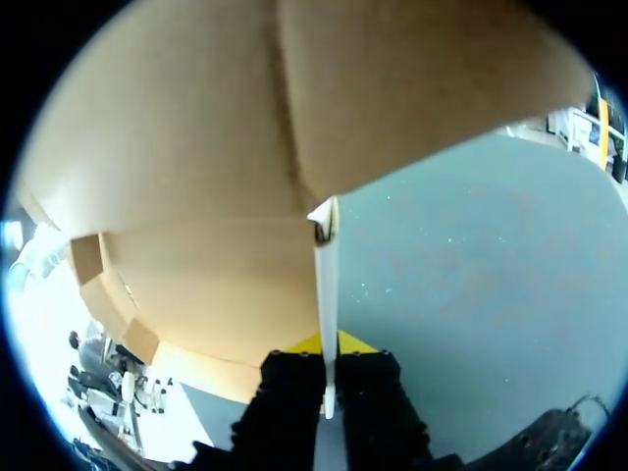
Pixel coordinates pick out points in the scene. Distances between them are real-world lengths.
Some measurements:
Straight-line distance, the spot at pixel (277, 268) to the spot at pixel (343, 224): 0.200 m.
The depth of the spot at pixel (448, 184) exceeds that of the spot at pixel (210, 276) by 0.141 m.
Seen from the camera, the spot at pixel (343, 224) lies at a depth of 0.288 m.
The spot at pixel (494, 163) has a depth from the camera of 0.232 m.
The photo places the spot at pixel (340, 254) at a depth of 0.252 m.
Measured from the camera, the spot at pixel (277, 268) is 0.100 m away.
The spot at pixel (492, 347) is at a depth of 0.111 m.
